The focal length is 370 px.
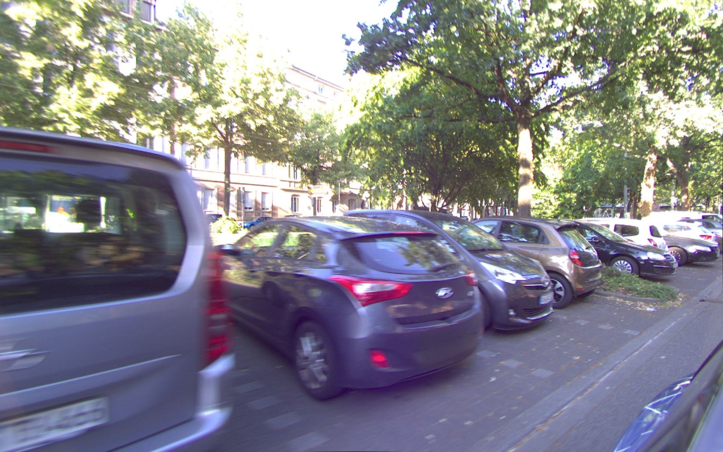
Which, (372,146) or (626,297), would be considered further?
(372,146)

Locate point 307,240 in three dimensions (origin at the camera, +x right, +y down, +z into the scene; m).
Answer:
(-0.49, 0.18, 3.68)

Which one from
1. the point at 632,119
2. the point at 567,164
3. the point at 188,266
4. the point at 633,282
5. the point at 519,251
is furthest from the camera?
the point at 567,164

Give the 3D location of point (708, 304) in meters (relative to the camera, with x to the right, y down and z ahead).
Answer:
(6.61, 1.50, 7.01)

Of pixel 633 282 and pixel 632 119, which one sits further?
pixel 632 119

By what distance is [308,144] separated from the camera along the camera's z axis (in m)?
33.0

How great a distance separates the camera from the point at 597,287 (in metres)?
7.19

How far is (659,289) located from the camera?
7368 millimetres

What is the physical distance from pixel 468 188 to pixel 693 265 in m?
10.6

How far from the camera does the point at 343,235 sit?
319 centimetres

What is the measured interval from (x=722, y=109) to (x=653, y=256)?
573 inches

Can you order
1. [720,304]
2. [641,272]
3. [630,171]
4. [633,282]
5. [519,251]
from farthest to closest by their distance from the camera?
[630,171] > [641,272] > [633,282] > [720,304] > [519,251]

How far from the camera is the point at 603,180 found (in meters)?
33.4

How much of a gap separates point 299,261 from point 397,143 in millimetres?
11658

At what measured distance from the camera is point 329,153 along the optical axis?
32118mm

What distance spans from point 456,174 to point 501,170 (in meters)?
2.02

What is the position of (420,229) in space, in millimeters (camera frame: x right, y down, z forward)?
(592, 72, 3468)

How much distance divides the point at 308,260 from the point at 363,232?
61cm

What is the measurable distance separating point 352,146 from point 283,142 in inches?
335

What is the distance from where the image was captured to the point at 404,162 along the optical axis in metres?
15.4

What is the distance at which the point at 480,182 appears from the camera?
69.4 feet

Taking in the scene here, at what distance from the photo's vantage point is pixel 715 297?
7.74 m

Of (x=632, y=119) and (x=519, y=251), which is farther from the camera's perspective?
(x=632, y=119)
